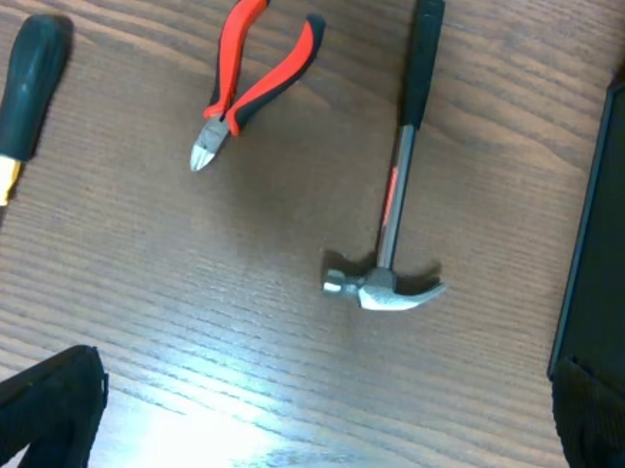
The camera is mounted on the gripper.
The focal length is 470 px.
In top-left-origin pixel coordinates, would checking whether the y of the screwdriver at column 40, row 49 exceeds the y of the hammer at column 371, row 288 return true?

no

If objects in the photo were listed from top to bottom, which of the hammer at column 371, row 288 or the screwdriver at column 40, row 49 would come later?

the hammer

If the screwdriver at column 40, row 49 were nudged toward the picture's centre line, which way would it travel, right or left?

right

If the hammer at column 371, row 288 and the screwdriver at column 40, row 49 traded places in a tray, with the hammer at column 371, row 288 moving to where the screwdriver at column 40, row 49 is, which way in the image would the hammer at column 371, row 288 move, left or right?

left

